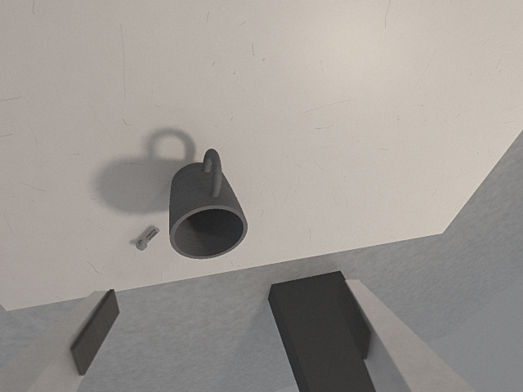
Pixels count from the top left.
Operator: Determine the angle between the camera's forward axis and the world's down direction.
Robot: 45 degrees
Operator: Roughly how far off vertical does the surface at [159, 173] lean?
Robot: 90 degrees
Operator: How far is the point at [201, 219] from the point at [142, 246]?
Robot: 103mm
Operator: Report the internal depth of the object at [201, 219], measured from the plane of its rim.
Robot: 83mm
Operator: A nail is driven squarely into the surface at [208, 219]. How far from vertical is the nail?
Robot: 84 degrees
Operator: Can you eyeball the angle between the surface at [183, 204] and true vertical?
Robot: 2 degrees
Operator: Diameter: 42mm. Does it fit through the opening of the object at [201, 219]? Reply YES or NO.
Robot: YES
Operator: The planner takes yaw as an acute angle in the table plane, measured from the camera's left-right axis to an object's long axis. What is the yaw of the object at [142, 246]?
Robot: 42 degrees
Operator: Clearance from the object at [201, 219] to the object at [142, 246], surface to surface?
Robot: 53mm
